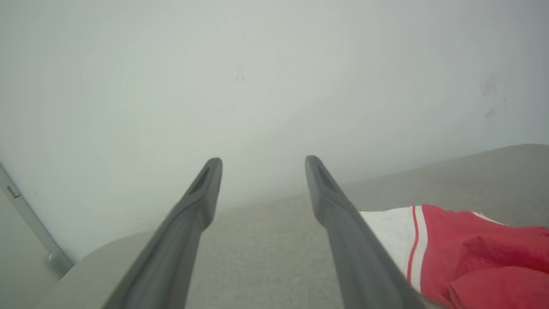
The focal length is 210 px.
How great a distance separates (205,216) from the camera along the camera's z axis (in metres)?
0.083

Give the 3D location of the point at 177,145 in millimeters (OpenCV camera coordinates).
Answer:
(-255, -6, 557)

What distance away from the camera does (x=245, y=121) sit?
0.559 metres

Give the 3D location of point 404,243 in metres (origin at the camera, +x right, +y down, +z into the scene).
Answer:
(0.177, 0.130, 0.277)

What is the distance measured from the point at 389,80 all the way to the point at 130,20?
66.2cm

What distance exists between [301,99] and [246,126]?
0.163 m

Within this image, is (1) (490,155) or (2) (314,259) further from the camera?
(1) (490,155)

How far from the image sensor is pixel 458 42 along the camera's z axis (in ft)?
1.841

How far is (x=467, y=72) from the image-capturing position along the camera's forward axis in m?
0.592

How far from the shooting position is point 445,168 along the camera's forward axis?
44.9 centimetres

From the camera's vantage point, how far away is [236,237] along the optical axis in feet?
1.189

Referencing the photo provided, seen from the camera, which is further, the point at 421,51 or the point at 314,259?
the point at 421,51

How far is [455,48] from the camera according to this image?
0.565 m

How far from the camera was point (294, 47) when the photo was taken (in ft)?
1.700

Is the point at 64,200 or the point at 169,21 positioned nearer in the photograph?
the point at 169,21

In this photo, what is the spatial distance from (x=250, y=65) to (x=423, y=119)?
53.2 cm

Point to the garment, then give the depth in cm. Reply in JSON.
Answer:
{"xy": [472, 253], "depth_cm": 20.9}

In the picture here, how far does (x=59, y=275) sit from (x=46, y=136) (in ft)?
1.440
